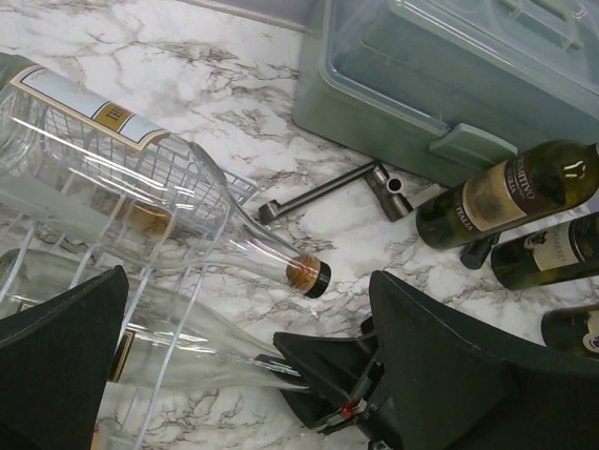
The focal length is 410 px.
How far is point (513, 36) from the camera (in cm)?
41.6
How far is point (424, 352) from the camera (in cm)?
9.9
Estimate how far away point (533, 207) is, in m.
0.429
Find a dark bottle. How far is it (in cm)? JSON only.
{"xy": [560, 253], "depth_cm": 50.9}
